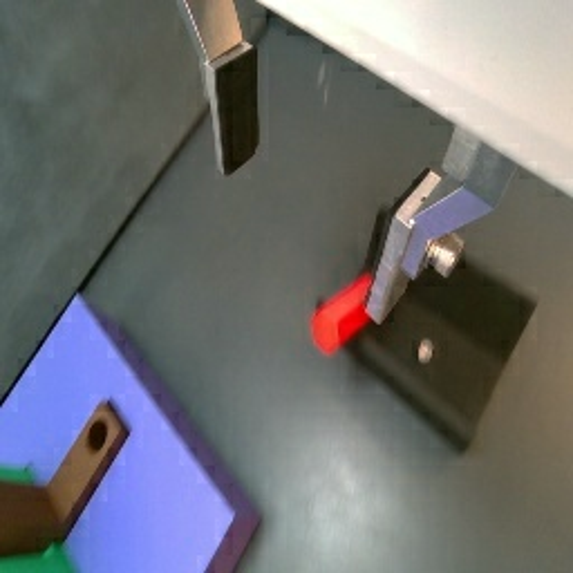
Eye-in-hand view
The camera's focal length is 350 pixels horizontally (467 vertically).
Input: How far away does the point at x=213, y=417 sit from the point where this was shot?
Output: 0.310 metres
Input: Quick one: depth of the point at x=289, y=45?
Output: 0.447 metres
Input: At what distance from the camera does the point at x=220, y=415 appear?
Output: 0.308 metres
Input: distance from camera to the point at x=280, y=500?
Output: 0.269 metres
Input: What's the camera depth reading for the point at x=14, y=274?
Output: 0.387 metres
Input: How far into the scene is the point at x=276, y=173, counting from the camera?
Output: 0.382 metres
